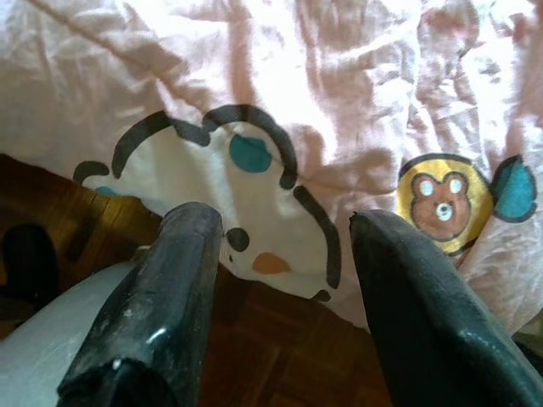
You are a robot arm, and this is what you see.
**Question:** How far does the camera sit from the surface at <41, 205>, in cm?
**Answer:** 60 centimetres

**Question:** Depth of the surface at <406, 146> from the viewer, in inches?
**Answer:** 8 inches

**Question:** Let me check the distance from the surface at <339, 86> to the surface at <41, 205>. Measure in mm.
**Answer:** 611 millimetres

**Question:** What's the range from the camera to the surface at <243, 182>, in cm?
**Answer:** 21 centimetres

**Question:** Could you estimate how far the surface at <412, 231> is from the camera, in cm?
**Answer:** 8 centimetres

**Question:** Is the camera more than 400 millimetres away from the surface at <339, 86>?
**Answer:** no

